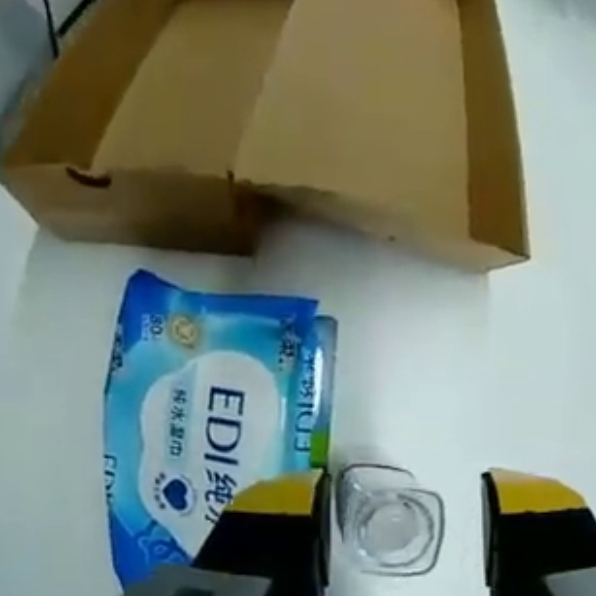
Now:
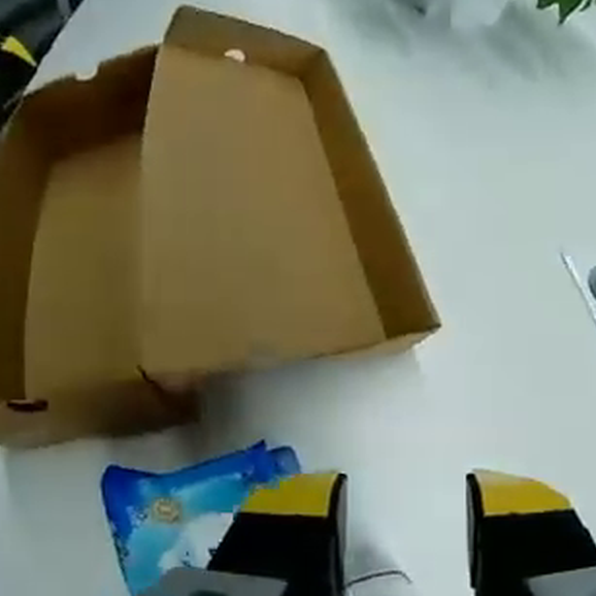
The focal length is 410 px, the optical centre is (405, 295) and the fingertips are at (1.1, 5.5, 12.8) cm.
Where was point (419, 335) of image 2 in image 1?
[502, 257]
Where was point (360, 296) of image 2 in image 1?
[457, 192]
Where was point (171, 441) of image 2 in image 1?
[216, 267]
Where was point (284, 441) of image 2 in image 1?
[330, 310]
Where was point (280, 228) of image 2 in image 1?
[404, 109]
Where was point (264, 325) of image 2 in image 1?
[362, 179]
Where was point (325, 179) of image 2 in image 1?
[456, 88]
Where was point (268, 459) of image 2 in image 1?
[311, 319]
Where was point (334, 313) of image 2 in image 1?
[429, 195]
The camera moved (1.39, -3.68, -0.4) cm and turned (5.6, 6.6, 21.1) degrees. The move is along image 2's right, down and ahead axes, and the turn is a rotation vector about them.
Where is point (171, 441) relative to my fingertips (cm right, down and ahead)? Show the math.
Match in image 1: (216, 267)
Lens distortion: too large to triangulate
Estimated depth ~ 21.7 cm
Right of the camera ~ -14.8 cm
Down from the camera ~ 9.3 cm
Offset = (right, down, depth) - fingertips = (-14.8, 9.3, 21.7) - (1.1, 5.5, 12.8) = (-15.9, 3.8, 8.9) cm
If I closed now, would that point be between the fingertips? no
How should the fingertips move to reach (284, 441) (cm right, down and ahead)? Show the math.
Match in image 1: (330, 310)
Lens distortion: too large to triangulate
Estimated depth ~ 23.2 cm
Right of the camera ~ -7.4 cm
Down from the camera ~ 9.0 cm
Offset = (right, down, depth) - fingertips = (-7.4, 9.0, 23.2) - (1.1, 5.5, 12.8) = (-8.5, 3.5, 10.4) cm
If I closed now, would that point be between the fingertips? no
